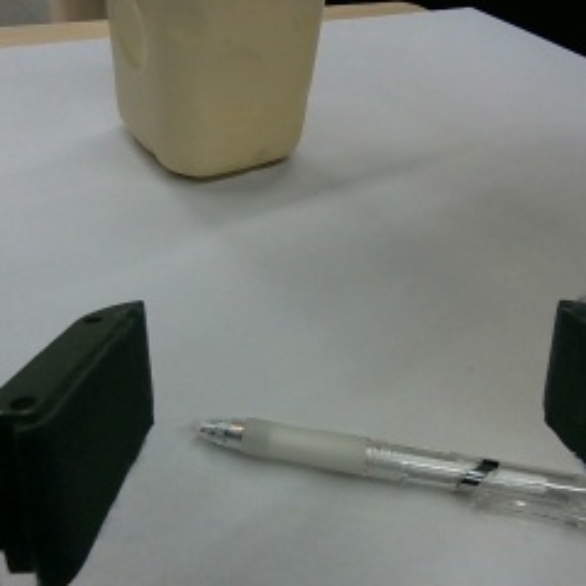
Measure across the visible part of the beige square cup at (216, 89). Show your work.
Physical span ≈ 9.8 cm
Endpoints: (115, 89), (308, 89)
Span in the image = 308 − 115 = 193 px
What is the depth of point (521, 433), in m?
0.190
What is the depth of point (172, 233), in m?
0.242
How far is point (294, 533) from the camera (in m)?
0.152
